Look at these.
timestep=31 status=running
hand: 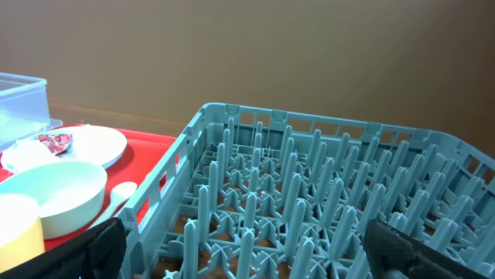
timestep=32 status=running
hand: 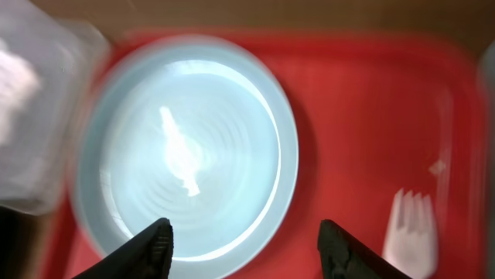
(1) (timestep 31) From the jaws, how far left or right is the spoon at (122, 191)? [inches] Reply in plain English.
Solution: Probably 7.3 in to the left.
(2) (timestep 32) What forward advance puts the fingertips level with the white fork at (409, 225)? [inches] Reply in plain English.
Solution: 1.9 in along the approach axis.
